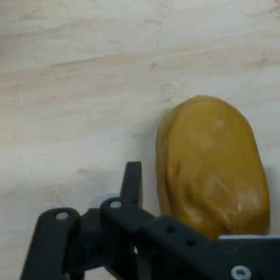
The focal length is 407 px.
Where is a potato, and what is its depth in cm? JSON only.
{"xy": [214, 160], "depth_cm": 17.8}
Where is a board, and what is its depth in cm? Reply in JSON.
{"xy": [83, 65], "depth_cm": 23.5}
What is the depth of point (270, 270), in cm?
10.5
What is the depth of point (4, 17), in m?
0.242
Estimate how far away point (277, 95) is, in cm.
23.6
